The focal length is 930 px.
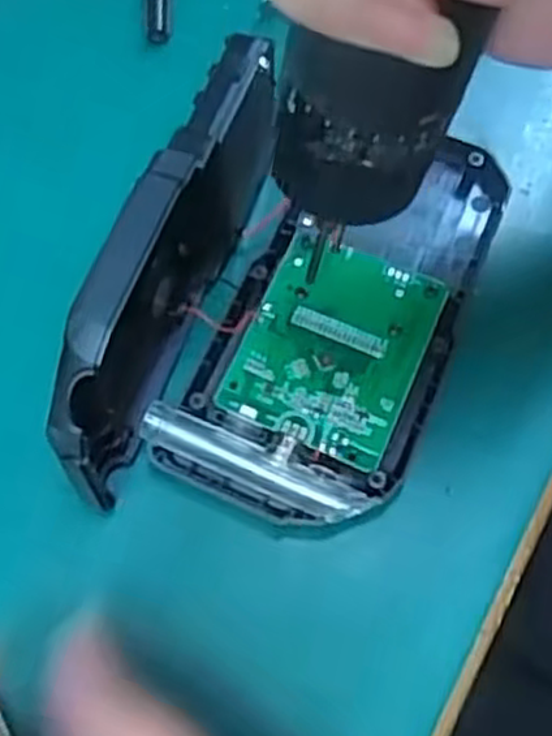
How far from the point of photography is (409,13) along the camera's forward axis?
0.134 m

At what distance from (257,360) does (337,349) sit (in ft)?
0.069

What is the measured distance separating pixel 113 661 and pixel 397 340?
0.104m

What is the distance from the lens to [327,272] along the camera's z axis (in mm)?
247

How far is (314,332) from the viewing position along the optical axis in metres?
0.244

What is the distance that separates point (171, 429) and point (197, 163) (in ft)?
0.217

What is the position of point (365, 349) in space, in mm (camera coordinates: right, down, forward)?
(23, -5, 242)

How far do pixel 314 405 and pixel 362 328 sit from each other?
0.024m

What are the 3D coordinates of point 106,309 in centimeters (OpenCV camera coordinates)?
(-3.5, -1.2, 18.9)

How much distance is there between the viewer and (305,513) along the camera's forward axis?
22.6 cm

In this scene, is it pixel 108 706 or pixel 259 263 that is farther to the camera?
pixel 259 263

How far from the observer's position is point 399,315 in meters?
0.244

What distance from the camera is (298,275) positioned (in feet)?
0.809

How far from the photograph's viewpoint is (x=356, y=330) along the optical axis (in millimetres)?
243

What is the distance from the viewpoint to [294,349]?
241 millimetres

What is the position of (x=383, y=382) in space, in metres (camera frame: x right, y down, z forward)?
(0.027, 0.003, 0.239)

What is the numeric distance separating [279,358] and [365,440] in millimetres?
30

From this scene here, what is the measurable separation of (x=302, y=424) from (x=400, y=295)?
1.72 inches

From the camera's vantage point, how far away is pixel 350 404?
0.776 feet
